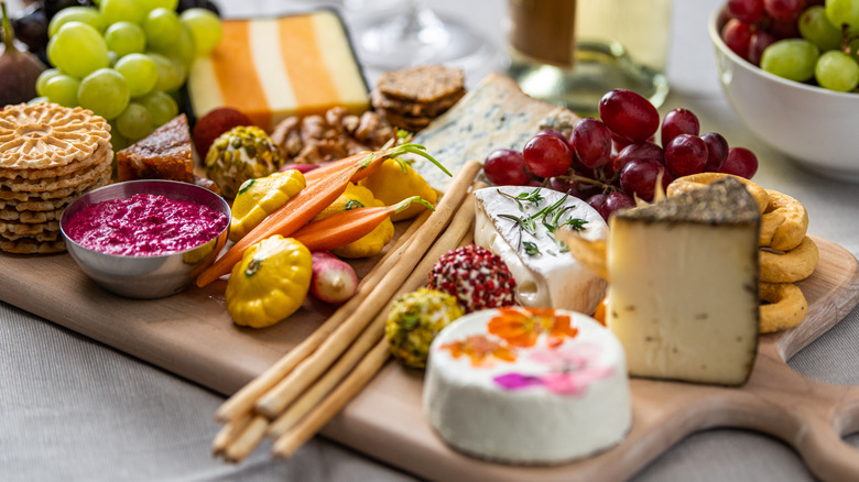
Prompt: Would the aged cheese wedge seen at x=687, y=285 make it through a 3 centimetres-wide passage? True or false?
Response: False.

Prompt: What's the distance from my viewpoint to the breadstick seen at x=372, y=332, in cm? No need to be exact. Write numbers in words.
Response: Forty-eight centimetres.

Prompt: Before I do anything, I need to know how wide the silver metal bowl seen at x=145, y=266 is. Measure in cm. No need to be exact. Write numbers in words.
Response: Six centimetres.

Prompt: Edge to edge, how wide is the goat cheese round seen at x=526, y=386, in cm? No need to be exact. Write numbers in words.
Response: Seven centimetres.

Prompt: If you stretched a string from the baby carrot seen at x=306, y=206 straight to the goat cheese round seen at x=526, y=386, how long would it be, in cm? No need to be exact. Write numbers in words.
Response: Sixteen centimetres.

